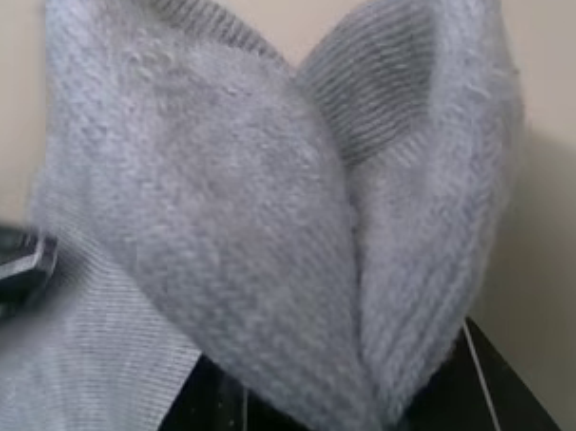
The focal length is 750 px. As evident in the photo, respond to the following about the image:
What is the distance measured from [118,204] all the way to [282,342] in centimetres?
1.8

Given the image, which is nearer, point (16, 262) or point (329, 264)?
point (329, 264)

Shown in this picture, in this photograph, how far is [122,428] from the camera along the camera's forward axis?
15.0cm

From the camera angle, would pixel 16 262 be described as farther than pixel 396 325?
Yes

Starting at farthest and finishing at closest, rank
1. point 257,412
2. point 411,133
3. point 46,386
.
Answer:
point 46,386
point 411,133
point 257,412

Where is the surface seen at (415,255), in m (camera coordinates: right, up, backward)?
(0.011, -0.003, -0.064)

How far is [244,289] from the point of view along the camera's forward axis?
0.200ft

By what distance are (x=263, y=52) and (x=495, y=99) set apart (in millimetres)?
42

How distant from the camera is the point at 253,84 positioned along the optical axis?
0.280 feet

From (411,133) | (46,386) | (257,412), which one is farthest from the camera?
(46,386)

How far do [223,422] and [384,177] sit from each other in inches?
1.25

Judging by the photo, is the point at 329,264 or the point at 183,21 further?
the point at 183,21

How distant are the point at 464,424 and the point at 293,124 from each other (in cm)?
3.6

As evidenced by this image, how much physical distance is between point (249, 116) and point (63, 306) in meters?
0.12

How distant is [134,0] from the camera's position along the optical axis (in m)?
0.08

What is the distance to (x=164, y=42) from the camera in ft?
0.27

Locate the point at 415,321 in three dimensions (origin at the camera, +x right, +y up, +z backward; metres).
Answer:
(0.011, -0.009, -0.063)

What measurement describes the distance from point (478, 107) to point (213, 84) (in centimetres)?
2.9

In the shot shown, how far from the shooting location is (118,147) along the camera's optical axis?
6.6 cm

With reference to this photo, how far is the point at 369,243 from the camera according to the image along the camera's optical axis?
7.0 cm

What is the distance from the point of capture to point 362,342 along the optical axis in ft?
0.21

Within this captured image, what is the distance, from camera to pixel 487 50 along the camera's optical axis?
0.07m

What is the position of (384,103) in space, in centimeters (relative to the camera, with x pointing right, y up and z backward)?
(1.1, 1.3, -8.8)
